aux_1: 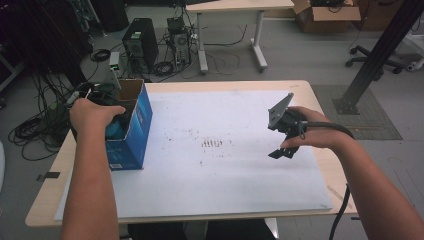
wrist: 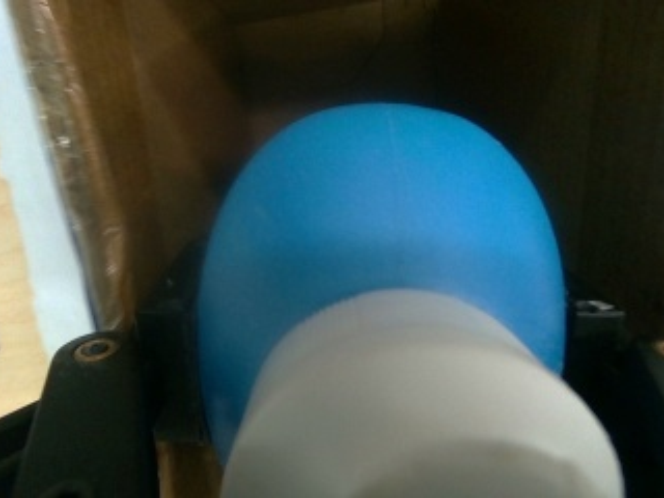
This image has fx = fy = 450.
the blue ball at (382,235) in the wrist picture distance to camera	7 centimeters
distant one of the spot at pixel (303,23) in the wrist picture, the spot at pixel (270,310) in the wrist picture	the spot at pixel (303,23) in the wrist picture
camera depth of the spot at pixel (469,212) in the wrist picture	8 centimeters
